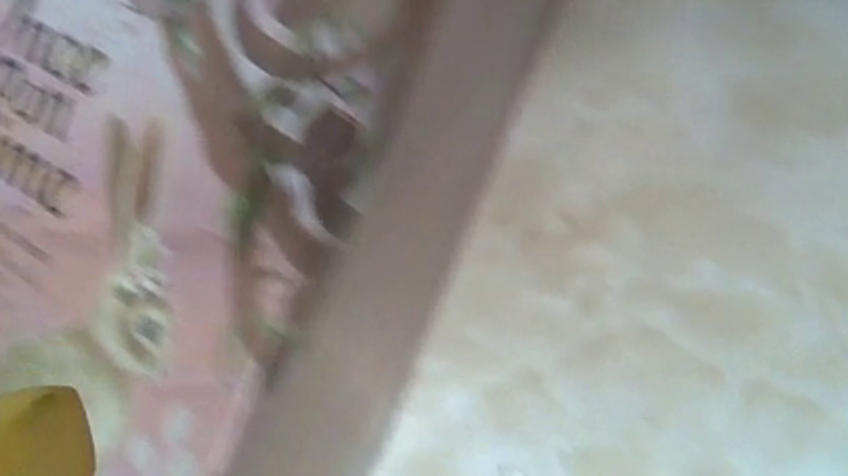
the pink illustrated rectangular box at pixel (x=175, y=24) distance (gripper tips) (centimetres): 12
